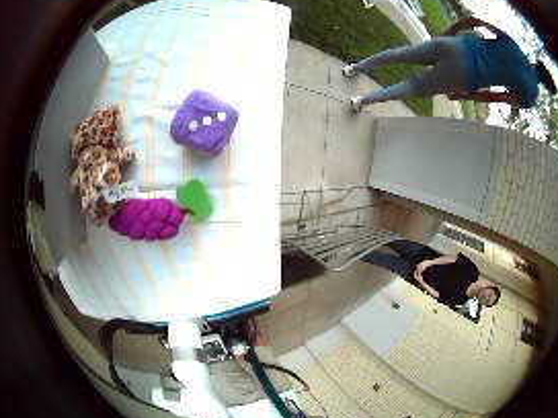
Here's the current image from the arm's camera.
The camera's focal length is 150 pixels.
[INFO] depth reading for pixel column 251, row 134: 0.26 m
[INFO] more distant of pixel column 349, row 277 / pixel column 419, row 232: pixel column 419, row 232
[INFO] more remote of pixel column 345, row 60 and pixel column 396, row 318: pixel column 396, row 318
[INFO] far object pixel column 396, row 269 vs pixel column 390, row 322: pixel column 390, row 322
